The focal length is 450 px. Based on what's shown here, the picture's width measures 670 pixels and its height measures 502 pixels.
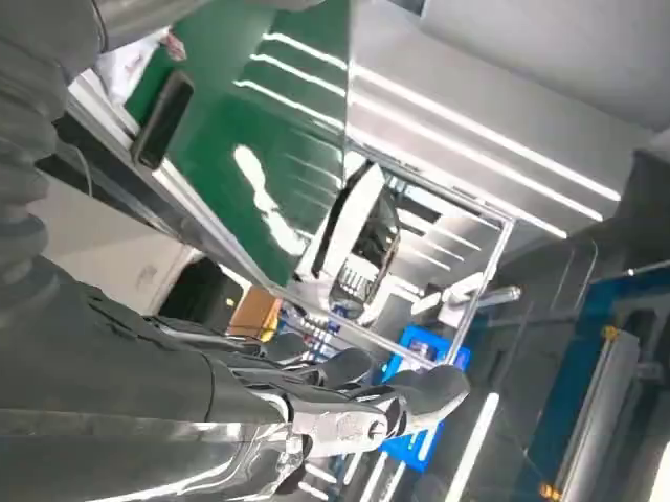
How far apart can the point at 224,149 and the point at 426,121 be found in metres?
3.111

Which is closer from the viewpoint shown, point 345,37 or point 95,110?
point 95,110

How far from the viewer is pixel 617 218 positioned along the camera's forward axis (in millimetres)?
3702

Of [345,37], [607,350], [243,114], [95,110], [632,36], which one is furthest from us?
[632,36]

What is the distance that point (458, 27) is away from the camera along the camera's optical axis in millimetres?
3587

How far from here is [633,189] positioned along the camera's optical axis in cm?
364.3

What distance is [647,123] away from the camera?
11.781ft

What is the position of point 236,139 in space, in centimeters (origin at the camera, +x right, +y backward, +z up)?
(-22.3, -104.1, 25.3)

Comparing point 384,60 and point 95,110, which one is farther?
point 384,60

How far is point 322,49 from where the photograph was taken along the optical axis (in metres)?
1.258

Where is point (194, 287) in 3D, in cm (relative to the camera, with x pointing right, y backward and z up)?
(-34.7, -113.8, -9.0)

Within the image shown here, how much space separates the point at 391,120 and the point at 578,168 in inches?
63.70

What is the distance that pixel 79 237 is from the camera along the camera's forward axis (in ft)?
3.417

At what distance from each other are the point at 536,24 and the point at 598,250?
6.818 feet

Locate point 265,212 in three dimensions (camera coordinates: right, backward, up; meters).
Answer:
(-0.225, -1.495, 0.125)

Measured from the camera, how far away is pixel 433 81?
3.726m

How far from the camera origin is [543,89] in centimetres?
374.4

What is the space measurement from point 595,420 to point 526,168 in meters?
2.286

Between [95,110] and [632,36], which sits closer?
[95,110]

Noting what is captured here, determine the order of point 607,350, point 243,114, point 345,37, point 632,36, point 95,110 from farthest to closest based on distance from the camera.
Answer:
point 632,36 > point 607,350 > point 345,37 > point 243,114 > point 95,110

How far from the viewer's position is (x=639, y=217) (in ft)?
12.194

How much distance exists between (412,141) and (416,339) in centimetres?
198.2

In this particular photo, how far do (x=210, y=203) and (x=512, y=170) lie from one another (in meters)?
3.297
